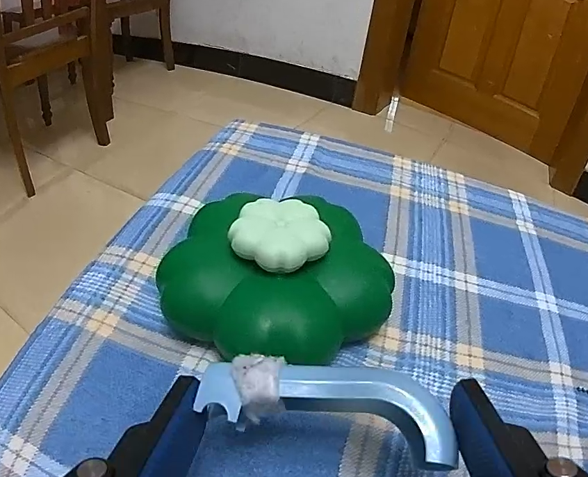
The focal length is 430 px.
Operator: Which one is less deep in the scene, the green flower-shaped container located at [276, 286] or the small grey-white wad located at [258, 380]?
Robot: small grey-white wad
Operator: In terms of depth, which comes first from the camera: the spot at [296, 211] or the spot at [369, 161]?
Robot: spot at [296, 211]
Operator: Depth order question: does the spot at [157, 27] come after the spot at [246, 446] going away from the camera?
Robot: yes
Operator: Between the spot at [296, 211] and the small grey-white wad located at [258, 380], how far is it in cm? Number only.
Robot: 7.9
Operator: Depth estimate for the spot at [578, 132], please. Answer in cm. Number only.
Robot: 132.8
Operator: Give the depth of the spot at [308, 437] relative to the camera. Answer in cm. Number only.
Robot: 13.5
